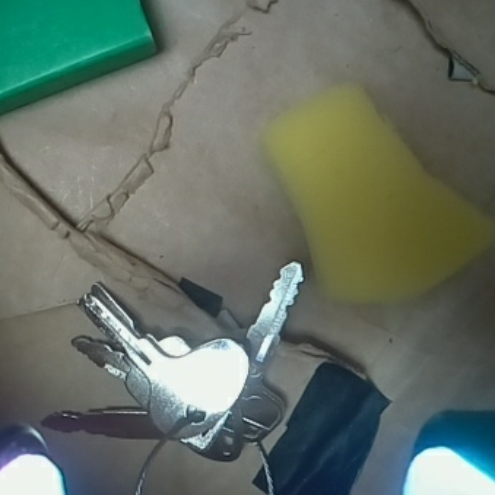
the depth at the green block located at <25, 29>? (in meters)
0.117 m
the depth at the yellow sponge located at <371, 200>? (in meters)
0.112 m
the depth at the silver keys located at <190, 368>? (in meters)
0.134 m
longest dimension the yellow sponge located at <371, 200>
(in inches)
2.2 in
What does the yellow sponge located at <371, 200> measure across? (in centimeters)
3.3 cm
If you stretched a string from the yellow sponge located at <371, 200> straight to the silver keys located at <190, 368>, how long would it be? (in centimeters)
6.5 cm
